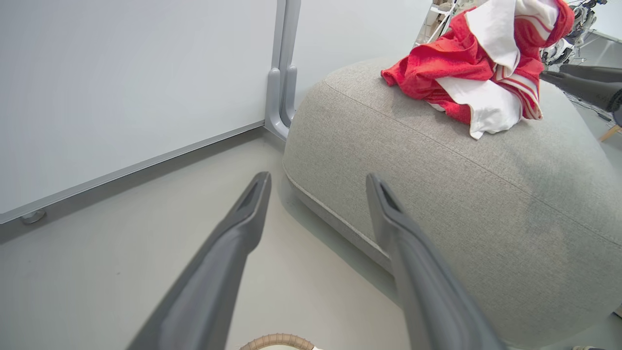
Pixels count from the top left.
Q1. Let me know the depth of the spot at pixel [394, 154]. (in millimetres)
A1. Close to 345mm.

Q2. Depth estimate for the spot at pixel [177, 194], please. (in millimetres)
A2. That's 552mm.

Q3. What's the distance to the spot at pixel [494, 286] from the camera position in millimetres?
A3. Estimated at 315mm.

Q4. Checking: how far is the spot at pixel [177, 194] from the spot at pixel [192, 22] in millimetres?
A4. Approximately 367mm.

Q5. Camera-to-spot at pixel [53, 74] range in millimetres?
A5. The spot at pixel [53, 74] sits about 318mm away.

Q6. Give me the direct distance from the spot at pixel [494, 286] to the spot at pixel [394, 154]. (in millimetres)
A6. Close to 227mm.

Q7. What distance separates the spot at pixel [192, 22] from the camera in millimetres?
A7. That's 425mm.

Q8. Say whether the spot at pixel [255, 259] is located less than 1200mm from the camera that shot this. True or false?
A8. true

